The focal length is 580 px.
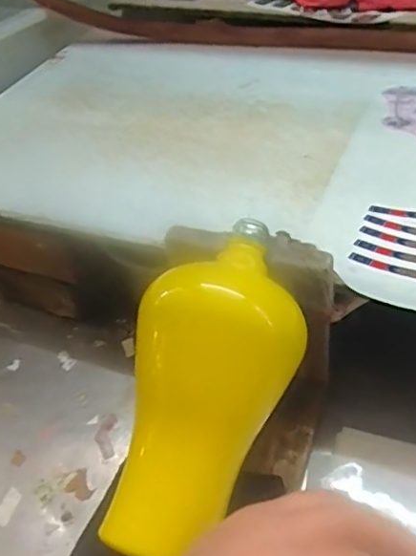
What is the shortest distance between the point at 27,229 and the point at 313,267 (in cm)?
27.3

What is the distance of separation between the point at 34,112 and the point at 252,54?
10.31 inches

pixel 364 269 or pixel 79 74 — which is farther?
pixel 79 74

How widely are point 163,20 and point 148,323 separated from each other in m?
0.554

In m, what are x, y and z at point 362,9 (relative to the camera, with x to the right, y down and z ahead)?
(0.186, -0.325, 0.696)

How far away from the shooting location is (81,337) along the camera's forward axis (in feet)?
1.877

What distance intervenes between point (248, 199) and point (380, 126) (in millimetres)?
161

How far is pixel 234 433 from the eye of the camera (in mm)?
345

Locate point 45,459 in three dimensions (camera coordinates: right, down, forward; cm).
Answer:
(-13.2, 14.7, 48.0)

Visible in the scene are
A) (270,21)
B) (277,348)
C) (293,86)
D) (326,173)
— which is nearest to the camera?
(277,348)

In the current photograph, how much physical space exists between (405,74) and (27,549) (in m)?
0.565

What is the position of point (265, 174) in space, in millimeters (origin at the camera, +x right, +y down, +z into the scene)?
(51, -90, 507)

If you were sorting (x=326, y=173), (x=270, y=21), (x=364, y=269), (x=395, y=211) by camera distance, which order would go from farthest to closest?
1. (x=270, y=21)
2. (x=326, y=173)
3. (x=395, y=211)
4. (x=364, y=269)

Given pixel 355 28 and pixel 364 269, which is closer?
pixel 364 269

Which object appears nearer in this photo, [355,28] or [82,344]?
[82,344]

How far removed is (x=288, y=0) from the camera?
2.492 ft

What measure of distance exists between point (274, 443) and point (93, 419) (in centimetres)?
16.0

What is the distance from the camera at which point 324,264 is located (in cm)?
37.6

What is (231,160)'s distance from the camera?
0.529 m

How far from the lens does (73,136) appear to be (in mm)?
585

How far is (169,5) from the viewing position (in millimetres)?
799

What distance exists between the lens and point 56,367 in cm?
55.0

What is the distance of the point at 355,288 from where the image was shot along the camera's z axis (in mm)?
401
